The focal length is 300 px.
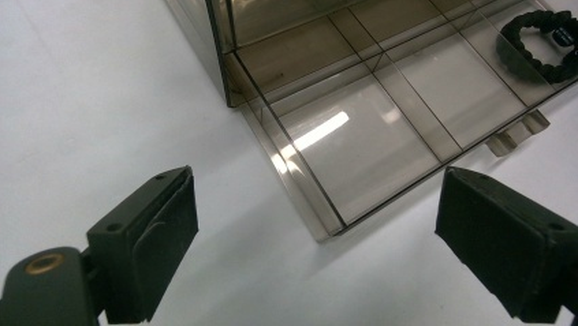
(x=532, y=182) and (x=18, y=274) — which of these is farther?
(x=532, y=182)

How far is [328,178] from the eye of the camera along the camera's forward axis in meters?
0.151

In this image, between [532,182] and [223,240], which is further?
[532,182]

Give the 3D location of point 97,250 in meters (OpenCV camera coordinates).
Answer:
(-0.040, 0.018, 0.061)

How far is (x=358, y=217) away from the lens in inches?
5.68

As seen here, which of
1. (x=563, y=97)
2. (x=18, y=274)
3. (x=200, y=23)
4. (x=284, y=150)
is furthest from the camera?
(x=563, y=97)

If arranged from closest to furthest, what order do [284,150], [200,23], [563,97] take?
[200,23]
[284,150]
[563,97]

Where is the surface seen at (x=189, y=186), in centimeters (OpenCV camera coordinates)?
(-2.9, 0.7, 8.7)

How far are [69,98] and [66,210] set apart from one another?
0.060 meters

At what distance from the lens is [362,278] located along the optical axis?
0.135 meters

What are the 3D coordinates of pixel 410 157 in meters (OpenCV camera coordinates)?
(0.065, -0.003, 0.159)

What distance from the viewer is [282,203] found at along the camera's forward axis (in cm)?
14.4

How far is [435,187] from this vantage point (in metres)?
0.154

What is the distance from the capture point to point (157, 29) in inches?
6.85

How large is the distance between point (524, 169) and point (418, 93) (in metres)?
0.071

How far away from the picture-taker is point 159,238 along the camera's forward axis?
72 millimetres

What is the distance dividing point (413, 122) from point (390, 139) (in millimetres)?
19

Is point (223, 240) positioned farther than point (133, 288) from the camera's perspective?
Yes

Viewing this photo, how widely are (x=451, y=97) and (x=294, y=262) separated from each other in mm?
133

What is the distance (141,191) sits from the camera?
7.5 centimetres

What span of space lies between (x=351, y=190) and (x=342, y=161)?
1.6cm

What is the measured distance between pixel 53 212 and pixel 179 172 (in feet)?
0.298

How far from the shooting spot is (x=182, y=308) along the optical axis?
12.4 cm
